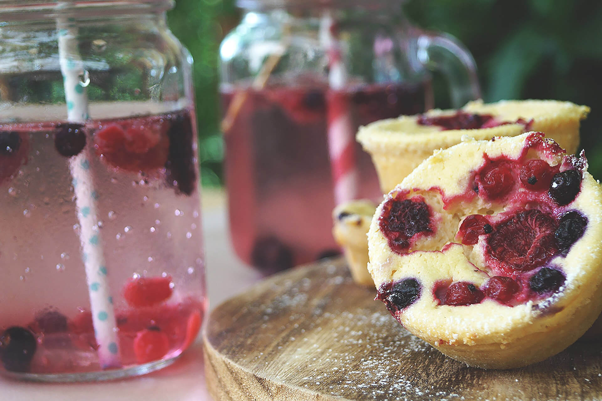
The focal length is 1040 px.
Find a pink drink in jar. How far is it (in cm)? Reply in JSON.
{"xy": [297, 165], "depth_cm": 41.4}
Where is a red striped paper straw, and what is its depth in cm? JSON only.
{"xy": [339, 122], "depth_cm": 40.8}
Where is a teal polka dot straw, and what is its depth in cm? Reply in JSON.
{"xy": [87, 197], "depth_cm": 33.0}
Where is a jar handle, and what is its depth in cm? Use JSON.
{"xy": [450, 65], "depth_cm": 42.8}
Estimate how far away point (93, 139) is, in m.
0.328
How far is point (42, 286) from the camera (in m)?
0.330
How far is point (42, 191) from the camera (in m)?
0.328
